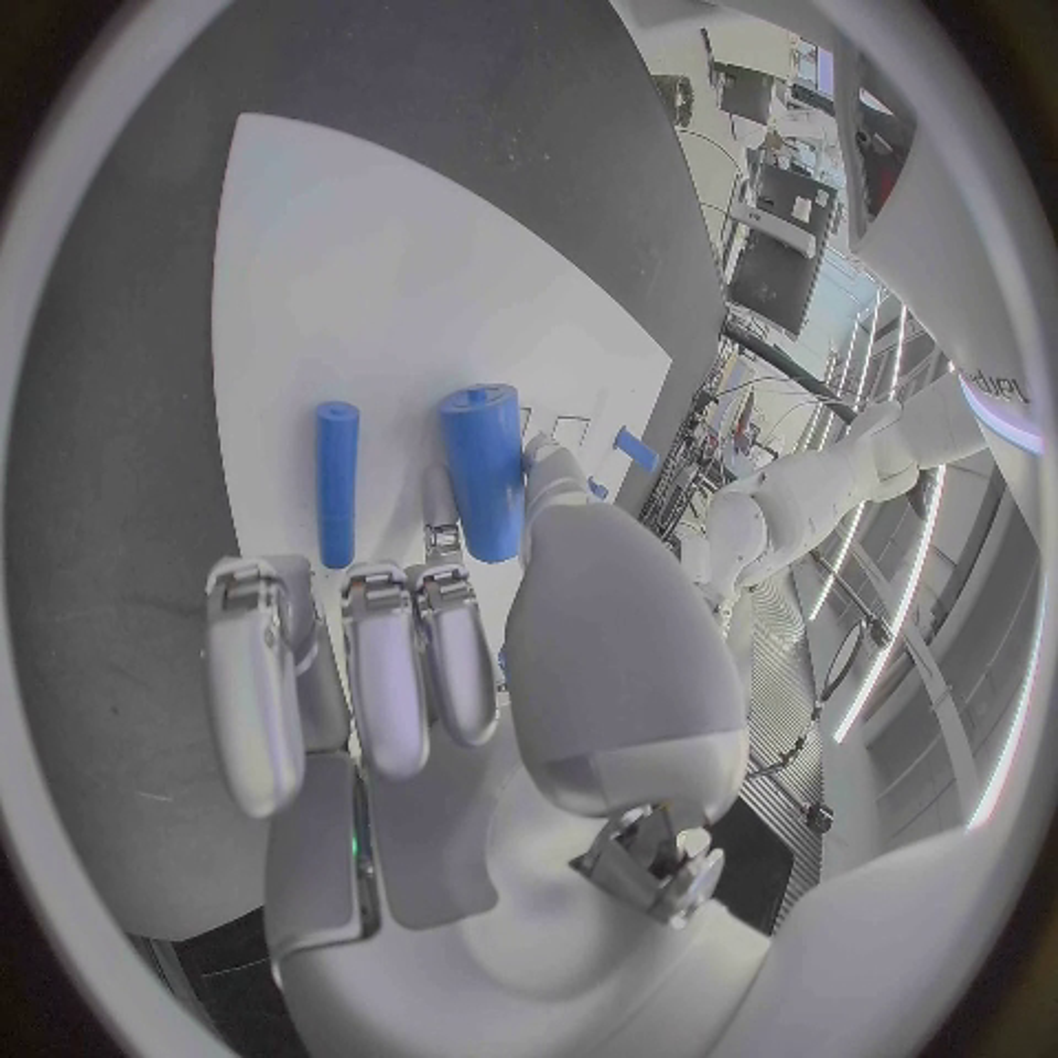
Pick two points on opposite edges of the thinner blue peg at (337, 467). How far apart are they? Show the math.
Actual size ≈ 5.0 cm
Edges: (337, 402), (337, 569)
Apparent size = 569 − 402 = 167 px
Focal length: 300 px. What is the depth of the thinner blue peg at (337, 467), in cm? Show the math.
Distance from the camera = focal length × actual size / apparent size = 300 × 5.0 / 167 = 9.0 cm
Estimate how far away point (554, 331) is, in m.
0.149
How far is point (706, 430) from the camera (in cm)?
66.5
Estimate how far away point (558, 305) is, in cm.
14.2
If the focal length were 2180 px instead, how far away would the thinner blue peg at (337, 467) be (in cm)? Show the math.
Distance from the camera = focal length × actual size / apparent size = 2180 × 5.0 / 167 = 65.3 cm
